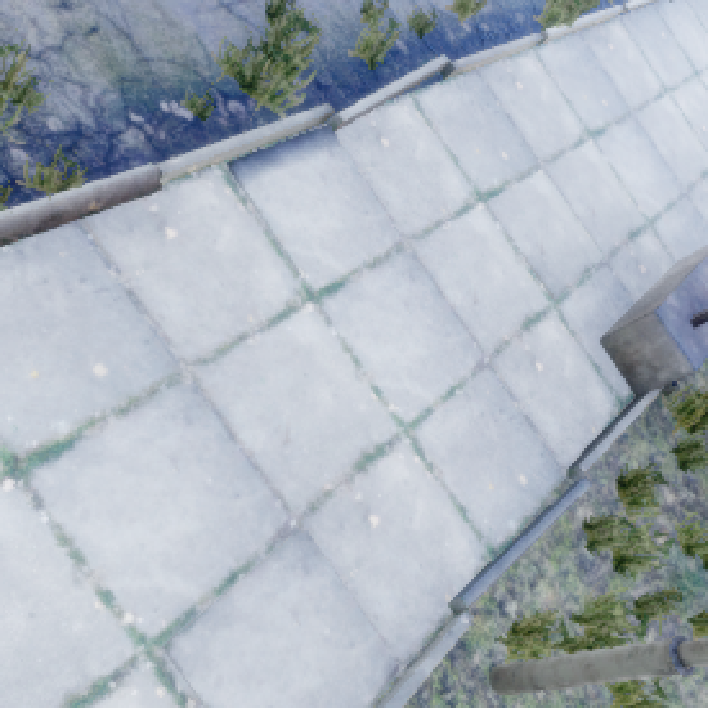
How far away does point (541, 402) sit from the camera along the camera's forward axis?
591cm

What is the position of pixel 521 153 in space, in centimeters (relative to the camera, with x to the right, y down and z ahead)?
(146, -172, 695)

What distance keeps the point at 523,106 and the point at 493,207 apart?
1.38 metres

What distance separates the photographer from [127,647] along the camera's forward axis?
3.81 metres

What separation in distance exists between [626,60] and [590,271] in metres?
3.24

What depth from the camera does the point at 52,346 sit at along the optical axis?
4.16 metres

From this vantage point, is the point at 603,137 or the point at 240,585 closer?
the point at 240,585

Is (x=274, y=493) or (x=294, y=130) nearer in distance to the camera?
(x=274, y=493)

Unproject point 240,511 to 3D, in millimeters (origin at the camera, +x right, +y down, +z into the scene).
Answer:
(-562, 815, 4342)

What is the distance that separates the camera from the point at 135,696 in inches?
147

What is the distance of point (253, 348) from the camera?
476cm

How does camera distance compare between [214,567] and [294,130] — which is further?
[294,130]

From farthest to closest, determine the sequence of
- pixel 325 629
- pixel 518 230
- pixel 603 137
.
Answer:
pixel 603 137 → pixel 518 230 → pixel 325 629

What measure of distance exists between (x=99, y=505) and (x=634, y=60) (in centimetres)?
756

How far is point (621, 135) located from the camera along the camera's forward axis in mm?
8034

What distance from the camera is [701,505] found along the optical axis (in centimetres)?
648

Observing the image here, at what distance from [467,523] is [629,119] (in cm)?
514

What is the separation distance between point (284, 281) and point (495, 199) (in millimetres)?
2267

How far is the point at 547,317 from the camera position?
631 cm

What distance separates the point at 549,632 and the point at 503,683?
0.41 meters

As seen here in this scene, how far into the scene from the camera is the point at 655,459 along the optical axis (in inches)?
251

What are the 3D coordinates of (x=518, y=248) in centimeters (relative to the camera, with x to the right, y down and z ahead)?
(133, -84, 642)

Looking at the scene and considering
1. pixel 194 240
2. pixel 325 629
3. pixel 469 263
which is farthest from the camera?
pixel 469 263
